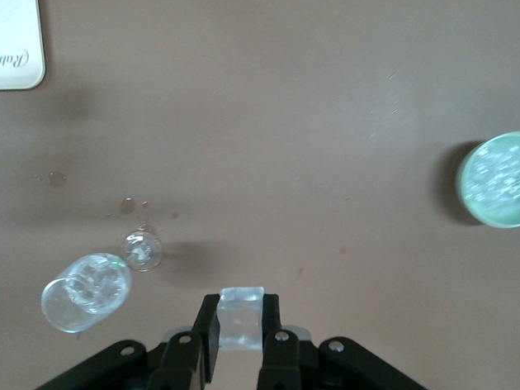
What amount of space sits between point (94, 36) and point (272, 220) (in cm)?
40.5

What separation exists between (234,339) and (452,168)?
489mm

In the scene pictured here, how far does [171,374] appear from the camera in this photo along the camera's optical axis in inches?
3.58

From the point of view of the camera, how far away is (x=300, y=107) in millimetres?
499

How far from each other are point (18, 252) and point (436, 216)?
2.312ft

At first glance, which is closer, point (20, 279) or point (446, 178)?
point (446, 178)

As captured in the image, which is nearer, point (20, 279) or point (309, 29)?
point (309, 29)

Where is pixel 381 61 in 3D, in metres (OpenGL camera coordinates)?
(0.187, 0.204, -0.485)

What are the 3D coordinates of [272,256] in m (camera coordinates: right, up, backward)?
(0.020, -0.102, -0.530)

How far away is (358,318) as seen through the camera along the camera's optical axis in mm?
538

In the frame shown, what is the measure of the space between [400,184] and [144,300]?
471mm

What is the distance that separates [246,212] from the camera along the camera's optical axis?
52.3 cm

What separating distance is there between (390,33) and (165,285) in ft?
1.774

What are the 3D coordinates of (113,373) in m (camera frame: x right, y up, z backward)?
(-0.045, -0.055, -0.098)

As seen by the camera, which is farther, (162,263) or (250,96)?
(162,263)

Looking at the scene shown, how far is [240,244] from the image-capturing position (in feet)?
1.739

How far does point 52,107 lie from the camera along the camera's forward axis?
0.514 m

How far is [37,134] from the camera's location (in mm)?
521

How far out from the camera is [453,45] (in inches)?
18.83

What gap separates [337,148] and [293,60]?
0.498ft

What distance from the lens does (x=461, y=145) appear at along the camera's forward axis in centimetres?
49.5
